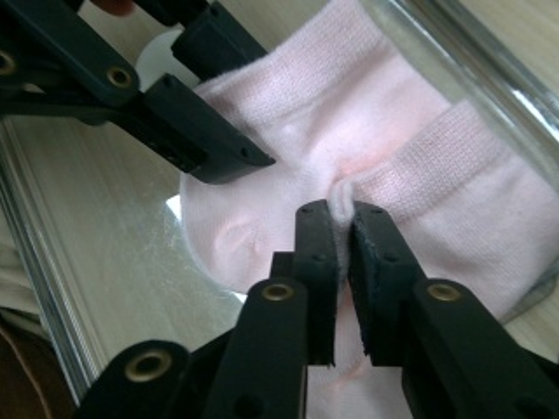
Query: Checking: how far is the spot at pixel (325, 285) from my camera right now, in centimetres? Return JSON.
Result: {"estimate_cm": 7}
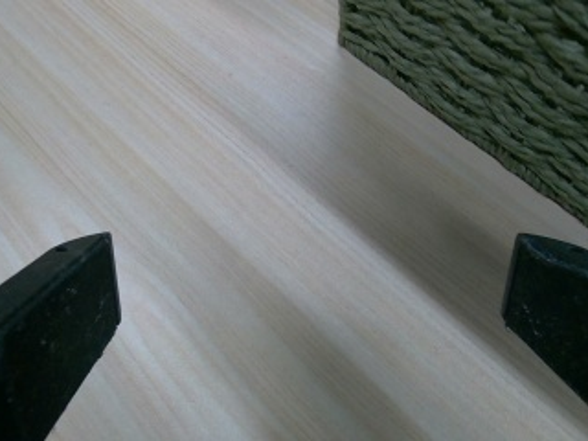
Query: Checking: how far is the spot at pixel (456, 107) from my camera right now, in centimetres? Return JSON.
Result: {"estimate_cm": 16}
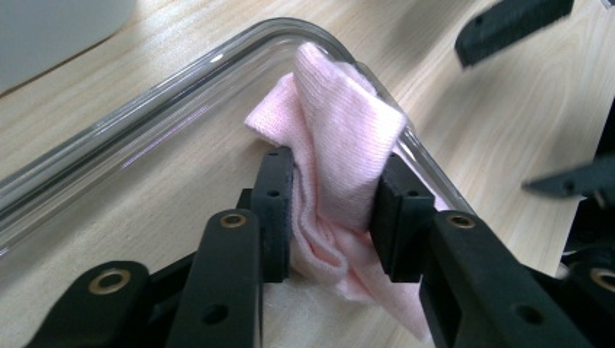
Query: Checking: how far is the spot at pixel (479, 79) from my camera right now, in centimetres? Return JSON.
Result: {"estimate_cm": 19}
